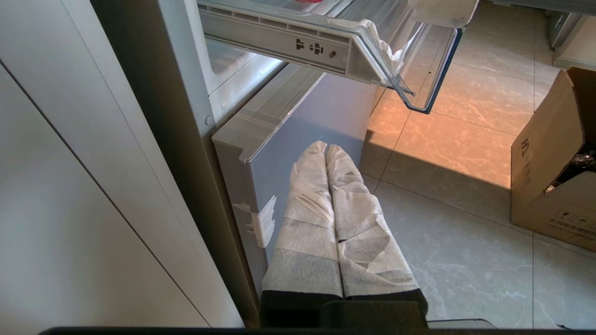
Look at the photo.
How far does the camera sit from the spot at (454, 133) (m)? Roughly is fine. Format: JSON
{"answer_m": 1.54}
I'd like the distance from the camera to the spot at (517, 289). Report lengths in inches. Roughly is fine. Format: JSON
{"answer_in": 40}
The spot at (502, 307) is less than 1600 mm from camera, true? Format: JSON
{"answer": true}
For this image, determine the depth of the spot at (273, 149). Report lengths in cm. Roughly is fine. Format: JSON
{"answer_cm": 36}
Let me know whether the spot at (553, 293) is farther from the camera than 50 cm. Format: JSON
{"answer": true}
